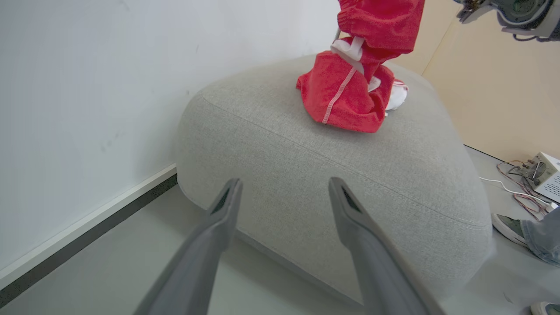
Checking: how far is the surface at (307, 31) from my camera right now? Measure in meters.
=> around 0.953 meters
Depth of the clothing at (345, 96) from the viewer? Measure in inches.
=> around 12.0 inches
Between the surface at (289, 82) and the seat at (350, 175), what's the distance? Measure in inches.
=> around 8.9 inches
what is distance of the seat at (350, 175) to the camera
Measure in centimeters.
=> around 29.8 centimeters
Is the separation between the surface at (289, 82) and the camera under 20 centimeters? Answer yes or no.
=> no
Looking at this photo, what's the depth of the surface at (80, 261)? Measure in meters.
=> around 0.405 meters
